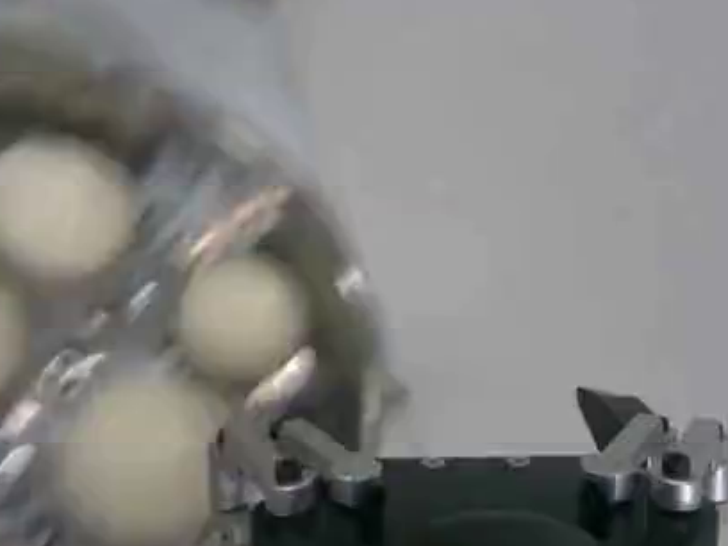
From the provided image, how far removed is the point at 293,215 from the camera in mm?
372

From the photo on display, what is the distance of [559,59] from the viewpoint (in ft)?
1.504

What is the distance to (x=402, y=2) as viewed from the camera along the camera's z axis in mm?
600

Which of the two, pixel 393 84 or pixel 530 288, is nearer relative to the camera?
pixel 530 288

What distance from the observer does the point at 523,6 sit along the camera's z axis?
0.486 metres

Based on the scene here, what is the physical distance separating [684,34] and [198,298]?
366mm

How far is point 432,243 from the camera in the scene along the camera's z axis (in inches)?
21.80

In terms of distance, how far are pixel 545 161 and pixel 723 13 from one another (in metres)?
0.163

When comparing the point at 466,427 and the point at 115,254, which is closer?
the point at 115,254

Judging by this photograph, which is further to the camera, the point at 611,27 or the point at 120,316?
the point at 611,27

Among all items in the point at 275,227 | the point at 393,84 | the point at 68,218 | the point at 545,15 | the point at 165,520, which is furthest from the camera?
the point at 393,84

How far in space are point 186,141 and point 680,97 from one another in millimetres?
330

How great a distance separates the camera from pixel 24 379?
0.952ft

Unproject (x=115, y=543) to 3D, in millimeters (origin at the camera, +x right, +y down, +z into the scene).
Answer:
(-108, 119, 270)

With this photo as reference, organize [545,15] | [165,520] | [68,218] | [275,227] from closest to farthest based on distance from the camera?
[165,520] → [68,218] → [275,227] → [545,15]

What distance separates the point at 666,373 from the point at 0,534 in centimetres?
38.1

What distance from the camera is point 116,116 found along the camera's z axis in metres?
0.342

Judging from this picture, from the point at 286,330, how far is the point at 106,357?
94 millimetres

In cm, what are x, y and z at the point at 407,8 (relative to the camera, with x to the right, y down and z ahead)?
(4.6, -27.4, 59.6)

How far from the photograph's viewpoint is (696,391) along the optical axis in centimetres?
36.5

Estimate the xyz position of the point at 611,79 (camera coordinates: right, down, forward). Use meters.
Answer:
(0.189, -0.148, 0.422)

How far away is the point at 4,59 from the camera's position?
0.991ft
